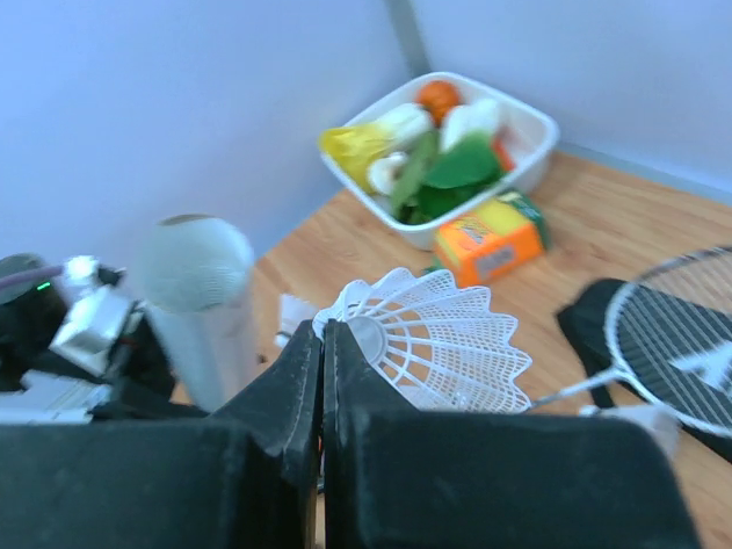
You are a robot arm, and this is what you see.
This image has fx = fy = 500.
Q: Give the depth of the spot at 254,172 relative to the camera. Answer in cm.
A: 87.8 centimeters.
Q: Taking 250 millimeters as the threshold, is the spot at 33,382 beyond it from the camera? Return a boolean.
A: True
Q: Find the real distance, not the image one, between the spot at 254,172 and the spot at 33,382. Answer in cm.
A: 52.8 centimeters.
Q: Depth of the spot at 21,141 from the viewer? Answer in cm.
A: 65.4 centimeters.
